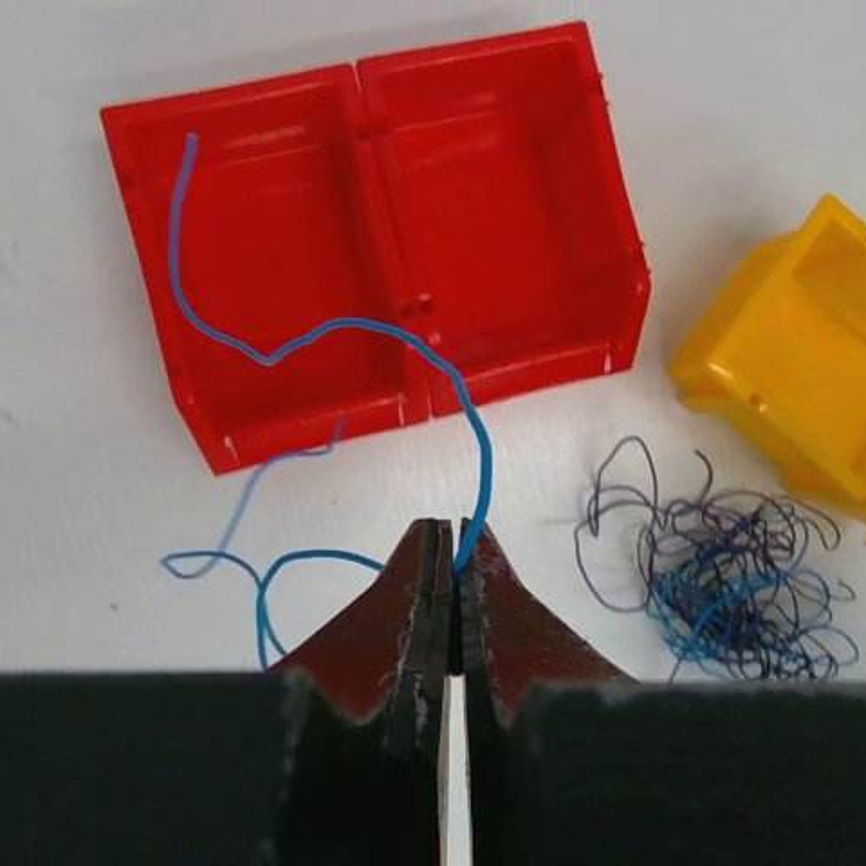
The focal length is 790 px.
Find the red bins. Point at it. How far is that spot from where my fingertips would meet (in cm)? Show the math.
Where the fingertips would meet: pixel (459, 538), depth ≈ 14.9 cm
Red bins: pixel (504, 46), depth ≈ 38.3 cm
Ahead = object depth - fingertip depth = 38.3 - 14.9 = 23.4 cm
Right of the fingertips ≈ 1.9 cm
Down from the fingertips ≈ -21.3 cm
Straight-line distance = √(ahead² + right² + down²) = √(23.4² + 1.9² + (-21.3)²) = 31.7 cm
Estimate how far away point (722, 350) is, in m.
0.408
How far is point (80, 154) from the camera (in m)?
0.426
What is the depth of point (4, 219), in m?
0.421
